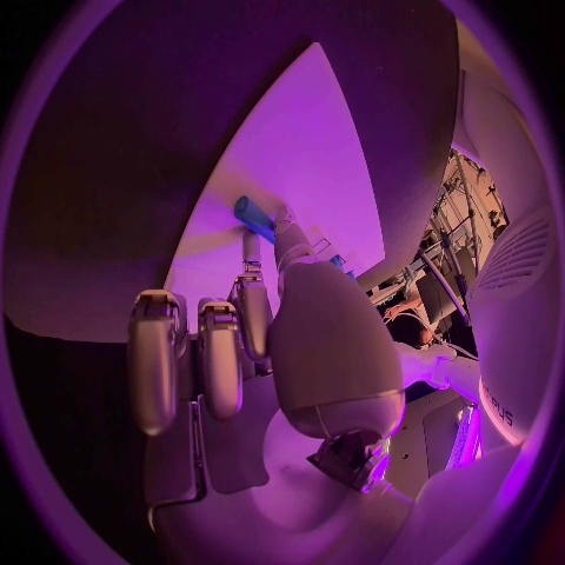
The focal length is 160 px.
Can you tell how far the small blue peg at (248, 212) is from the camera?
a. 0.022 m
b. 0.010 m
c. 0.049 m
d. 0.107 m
d
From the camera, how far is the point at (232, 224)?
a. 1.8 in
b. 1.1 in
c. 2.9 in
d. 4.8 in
d
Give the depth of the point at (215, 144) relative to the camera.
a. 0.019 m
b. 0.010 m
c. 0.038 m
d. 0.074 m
d
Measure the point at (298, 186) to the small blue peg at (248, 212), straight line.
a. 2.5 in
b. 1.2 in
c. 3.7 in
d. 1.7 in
d
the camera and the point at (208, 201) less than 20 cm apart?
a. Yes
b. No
a
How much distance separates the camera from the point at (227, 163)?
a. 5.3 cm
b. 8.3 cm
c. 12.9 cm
b
